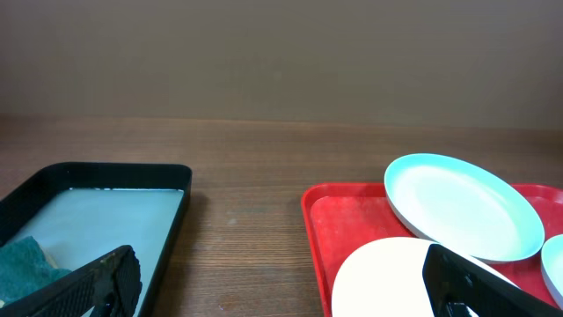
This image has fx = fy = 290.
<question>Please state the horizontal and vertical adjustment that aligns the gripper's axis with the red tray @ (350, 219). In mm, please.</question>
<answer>87 to the right, then 156 down</answer>
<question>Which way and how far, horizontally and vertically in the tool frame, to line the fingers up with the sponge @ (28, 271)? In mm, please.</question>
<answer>215 to the left, then 119 down</answer>
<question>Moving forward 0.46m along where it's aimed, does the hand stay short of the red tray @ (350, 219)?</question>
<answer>Nope</answer>
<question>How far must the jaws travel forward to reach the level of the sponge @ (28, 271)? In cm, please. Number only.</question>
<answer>10.2</answer>
